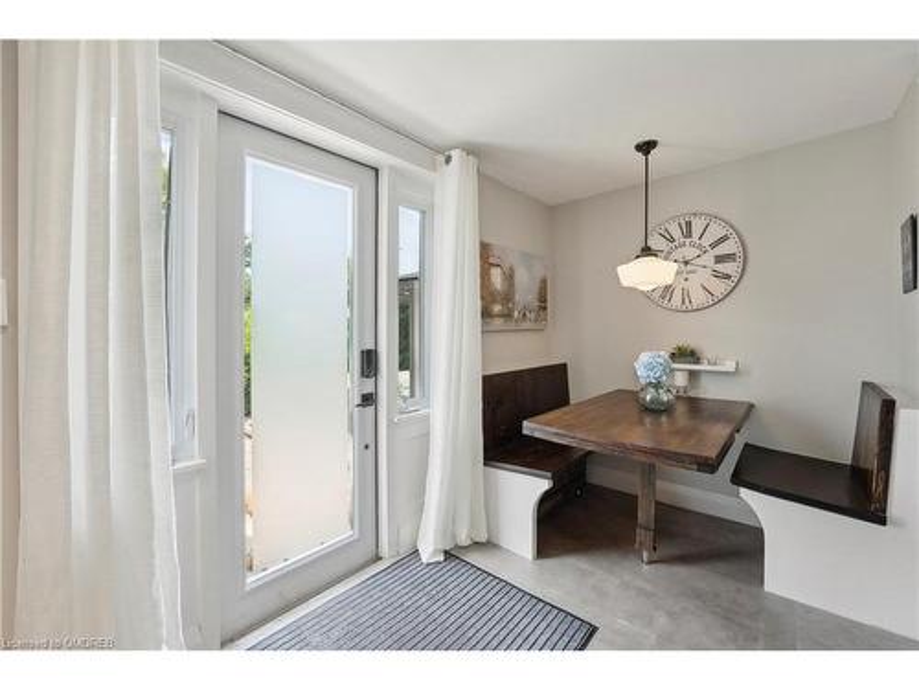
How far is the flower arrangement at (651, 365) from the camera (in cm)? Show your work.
Edges: (634, 368), (673, 368)
Actual size ≈ 22.1 cm
Apparent size = 673 − 634 = 39 px
Focal length ≈ 380 px
Depth = focal length × actual size ÷ apparent size = 380 × 22.1 ÷ 39 = 215.3 cm
